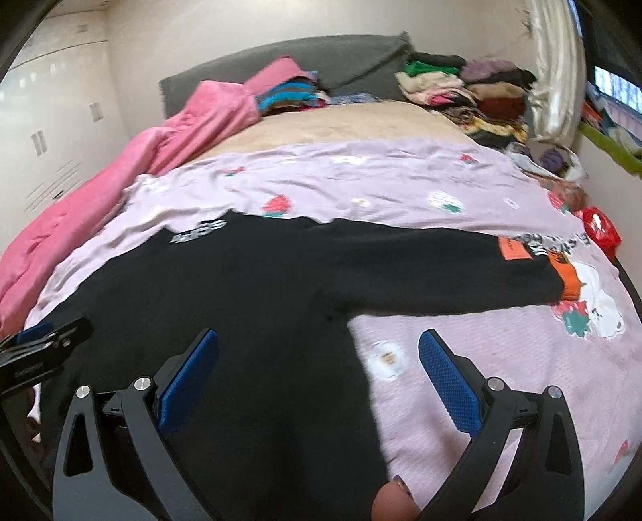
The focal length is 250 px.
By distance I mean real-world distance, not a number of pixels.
How far does pixel <218, 395> sit from pixel <404, 427>?
Answer:
148 mm
How far does pixel <223, 267> sit from pixel <331, 224>?
Answer:
152 mm
How far does pixel <261, 316> sit from pixel <371, 152>?
Answer:
493 mm
Distance of pixel <218, 395> from the lens?
Answer:
171 mm
Work out how far pixel <404, 427> is from the camera's viewpoint.
Answer:
142 mm
